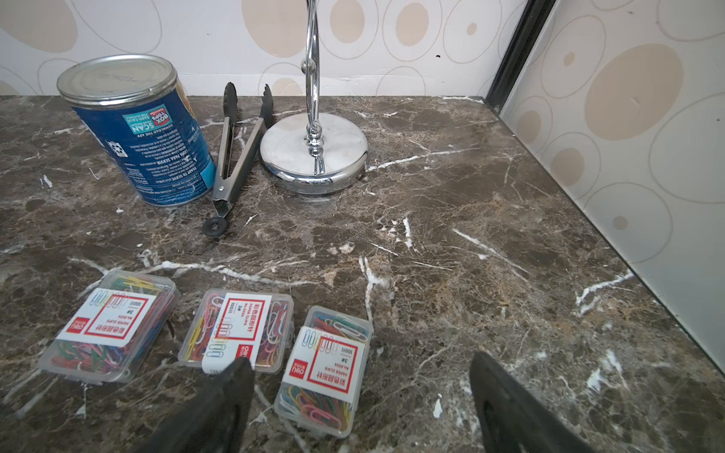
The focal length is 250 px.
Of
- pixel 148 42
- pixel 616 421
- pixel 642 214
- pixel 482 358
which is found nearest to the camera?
pixel 482 358

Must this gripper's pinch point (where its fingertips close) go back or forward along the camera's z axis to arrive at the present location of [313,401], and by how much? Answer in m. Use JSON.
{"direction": "forward", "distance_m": 0.069}

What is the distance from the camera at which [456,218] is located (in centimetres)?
30.3

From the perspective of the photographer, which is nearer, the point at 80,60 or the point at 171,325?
the point at 171,325

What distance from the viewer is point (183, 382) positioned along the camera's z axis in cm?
18.4

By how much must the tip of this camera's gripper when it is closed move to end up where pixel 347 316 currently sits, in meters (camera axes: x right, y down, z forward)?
(-0.011, 0.016, 0.103)

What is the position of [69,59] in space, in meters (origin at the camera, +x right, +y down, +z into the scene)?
(-0.458, -0.243, 0.396)

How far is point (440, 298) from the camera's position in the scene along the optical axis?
0.786 ft

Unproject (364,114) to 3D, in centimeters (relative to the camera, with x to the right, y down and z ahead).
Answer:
(0.5, -17.5, 42.9)

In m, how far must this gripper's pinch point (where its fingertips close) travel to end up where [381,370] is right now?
0.118

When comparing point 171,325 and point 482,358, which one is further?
point 171,325

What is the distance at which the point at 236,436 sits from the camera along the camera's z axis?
0.085 meters

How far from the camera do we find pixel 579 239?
29.7cm

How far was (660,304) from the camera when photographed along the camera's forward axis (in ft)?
0.841

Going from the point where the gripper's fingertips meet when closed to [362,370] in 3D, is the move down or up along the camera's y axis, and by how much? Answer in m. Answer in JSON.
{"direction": "down", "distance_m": 0.044}

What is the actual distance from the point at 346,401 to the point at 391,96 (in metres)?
0.463

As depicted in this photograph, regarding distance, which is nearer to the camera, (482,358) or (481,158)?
(482,358)

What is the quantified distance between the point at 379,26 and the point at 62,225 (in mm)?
493

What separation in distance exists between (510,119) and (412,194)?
369mm

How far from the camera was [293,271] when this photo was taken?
0.243m

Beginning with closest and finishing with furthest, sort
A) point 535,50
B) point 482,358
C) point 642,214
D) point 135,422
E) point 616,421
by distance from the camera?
1. point 482,358
2. point 135,422
3. point 616,421
4. point 642,214
5. point 535,50

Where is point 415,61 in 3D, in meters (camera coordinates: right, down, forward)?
(0.104, -0.288, 0.479)

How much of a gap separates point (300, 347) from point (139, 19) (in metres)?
0.509

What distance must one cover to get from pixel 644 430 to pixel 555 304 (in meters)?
0.094

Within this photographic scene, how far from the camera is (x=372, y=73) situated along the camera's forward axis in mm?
483

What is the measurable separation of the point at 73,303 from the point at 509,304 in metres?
0.381

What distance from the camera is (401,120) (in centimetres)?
42.7
